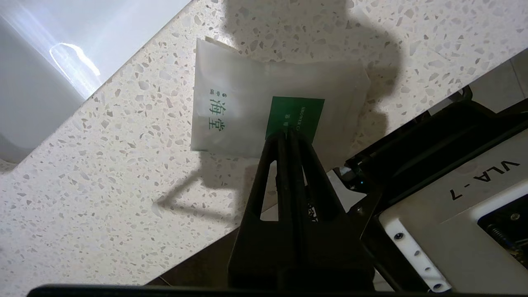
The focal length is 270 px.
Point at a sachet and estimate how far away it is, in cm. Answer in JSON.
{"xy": [247, 111], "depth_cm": 14.1}
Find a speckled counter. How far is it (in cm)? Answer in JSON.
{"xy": [103, 198], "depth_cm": 19.0}
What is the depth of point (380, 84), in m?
0.15
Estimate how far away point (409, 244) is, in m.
0.29
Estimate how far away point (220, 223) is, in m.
0.20
